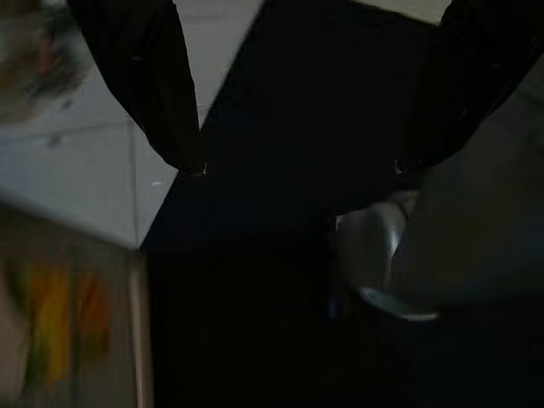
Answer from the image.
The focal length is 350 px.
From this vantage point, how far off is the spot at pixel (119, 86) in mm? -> 69
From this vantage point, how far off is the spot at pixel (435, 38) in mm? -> 86
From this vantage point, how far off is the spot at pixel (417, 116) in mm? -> 101
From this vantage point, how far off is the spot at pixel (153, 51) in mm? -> 68
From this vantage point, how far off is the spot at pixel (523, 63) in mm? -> 66
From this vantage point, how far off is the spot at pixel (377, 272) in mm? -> 257
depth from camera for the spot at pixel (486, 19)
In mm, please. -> 69
